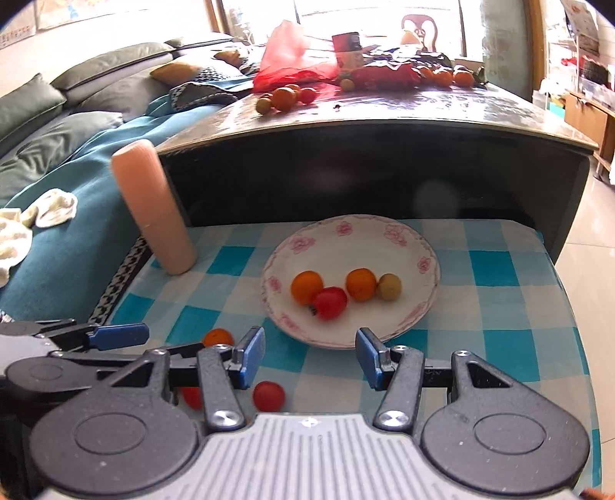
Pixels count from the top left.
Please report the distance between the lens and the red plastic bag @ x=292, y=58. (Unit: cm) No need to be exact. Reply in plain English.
60 cm from the camera.

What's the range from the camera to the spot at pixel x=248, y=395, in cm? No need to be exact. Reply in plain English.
Maybe 24 cm.

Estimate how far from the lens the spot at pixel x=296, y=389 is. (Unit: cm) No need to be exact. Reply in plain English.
Somewhere near 24 cm.

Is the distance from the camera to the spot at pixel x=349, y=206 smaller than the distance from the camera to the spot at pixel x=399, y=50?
Yes.

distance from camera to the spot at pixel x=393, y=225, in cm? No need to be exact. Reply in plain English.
I'd estimate 32 cm.

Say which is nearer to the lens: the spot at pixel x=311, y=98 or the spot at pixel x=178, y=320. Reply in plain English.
The spot at pixel x=178, y=320 sits closer.

